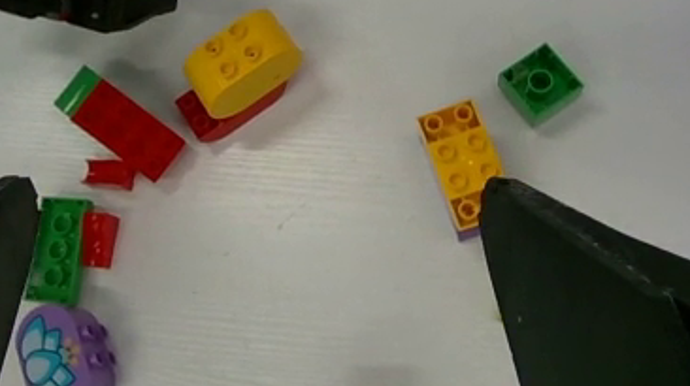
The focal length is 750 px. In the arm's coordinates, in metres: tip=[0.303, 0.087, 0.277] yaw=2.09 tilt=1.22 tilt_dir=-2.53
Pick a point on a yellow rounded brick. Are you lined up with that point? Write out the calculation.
Yellow rounded brick: at (253, 55)
Spot straight below the gripper: (386, 301)
Offset right in the image ≈ -0.059 m
Offset up in the image ≈ 0.126 m
Image right, in the arm's axes = (cos(yaw), sin(yaw)) = (cos(2.09), sin(2.09)) = (-0.496, 0.868)
Image up, in the arm's axes = (-sin(yaw), cos(yaw)) = (-0.868, -0.496)
Move = offset right · image right + offset up · image up = -0.059 · (-0.496, 0.868) + 0.126 · (-0.868, -0.496) = (-0.080, -0.114) m
Goal = tip + move = (0.303, 0.087) + (-0.080, -0.114) = (0.223, -0.027) m
Length of the move = √((-0.080)² + (-0.114)²) = 0.139 m
Lined up (within 0.02 m)? 0.139 ≥ 0.02, so no
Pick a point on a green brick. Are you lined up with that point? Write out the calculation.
Green brick: at (538, 83)
Spot straight below the gripper: (386, 301)
Offset right in the image ≈ 0.090 m
Offset up in the image ≈ 0.112 m
Image right, in the arm's axes = (cos(yaw), sin(yaw)) = (cos(2.09), sin(2.09)) = (-0.496, 0.868)
Image up, in the arm's axes = (-sin(yaw), cos(yaw)) = (-0.868, -0.496)
Move = offset right · image right + offset up · image up = 0.090 · (-0.496, 0.868) + 0.112 · (-0.868, -0.496) = (-0.142, 0.023) m
Goal = tip + move = (0.303, 0.087) + (-0.142, 0.023) = (0.161, 0.110) m
Length of the move = √((-0.142)² + 0.023²) = 0.144 m
Lined up (within 0.02 m)? 0.144 ≥ 0.02, so no
